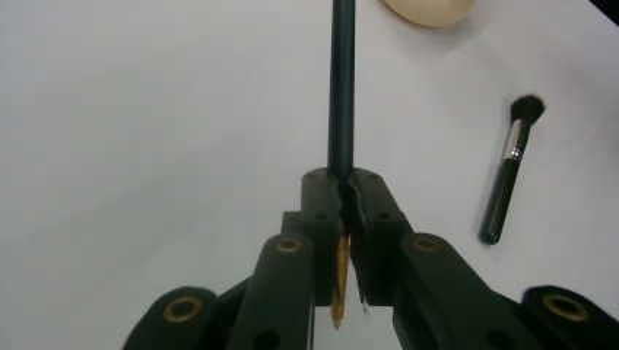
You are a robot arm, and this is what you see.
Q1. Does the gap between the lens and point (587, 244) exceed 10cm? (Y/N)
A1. Y

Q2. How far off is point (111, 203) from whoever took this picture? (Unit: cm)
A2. Approximately 16cm

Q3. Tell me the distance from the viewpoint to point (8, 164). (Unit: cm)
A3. Approximately 16cm

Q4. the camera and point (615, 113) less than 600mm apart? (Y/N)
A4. Y

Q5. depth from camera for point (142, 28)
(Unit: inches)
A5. Approximately 8in

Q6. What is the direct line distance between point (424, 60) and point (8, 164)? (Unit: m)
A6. Approximately 0.29m

